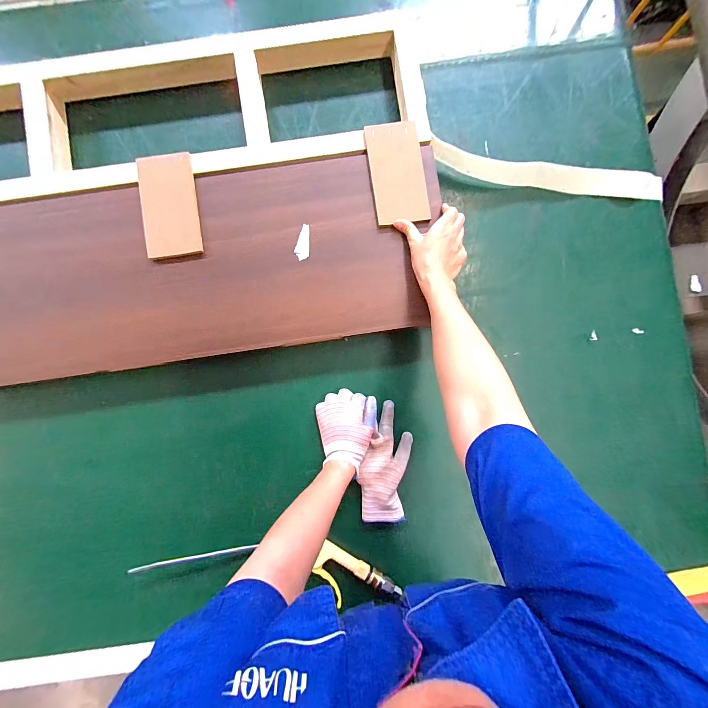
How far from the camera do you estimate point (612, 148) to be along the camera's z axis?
1.885 ft

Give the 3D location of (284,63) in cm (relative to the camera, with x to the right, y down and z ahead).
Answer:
(-12.2, -51.0, 54.9)

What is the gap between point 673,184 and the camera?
1053 mm

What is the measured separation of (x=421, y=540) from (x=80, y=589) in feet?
2.15

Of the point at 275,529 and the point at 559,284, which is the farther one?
the point at 559,284

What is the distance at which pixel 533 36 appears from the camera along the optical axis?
1.934 feet

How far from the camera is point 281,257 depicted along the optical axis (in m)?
0.50

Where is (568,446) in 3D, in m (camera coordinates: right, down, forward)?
(0.397, 0.171, 0.581)

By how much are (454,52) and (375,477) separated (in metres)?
0.77

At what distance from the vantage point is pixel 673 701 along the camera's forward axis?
14.4 cm

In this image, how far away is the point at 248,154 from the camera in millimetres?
510

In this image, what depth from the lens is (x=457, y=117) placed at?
0.57 metres

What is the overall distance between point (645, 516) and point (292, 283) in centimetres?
74.1

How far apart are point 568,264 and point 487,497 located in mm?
491

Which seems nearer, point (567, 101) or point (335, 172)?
point (335, 172)

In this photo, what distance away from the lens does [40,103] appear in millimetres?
518

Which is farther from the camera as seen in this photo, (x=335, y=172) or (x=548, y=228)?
(x=548, y=228)

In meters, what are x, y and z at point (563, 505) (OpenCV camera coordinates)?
(0.159, 0.116, 0.239)

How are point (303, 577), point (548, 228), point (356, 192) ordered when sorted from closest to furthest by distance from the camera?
point (303, 577) → point (356, 192) → point (548, 228)

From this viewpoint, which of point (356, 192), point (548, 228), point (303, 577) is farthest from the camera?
point (548, 228)

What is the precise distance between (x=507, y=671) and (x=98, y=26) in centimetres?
102.9

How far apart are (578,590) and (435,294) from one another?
13.08 inches

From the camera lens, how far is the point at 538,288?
56.4cm
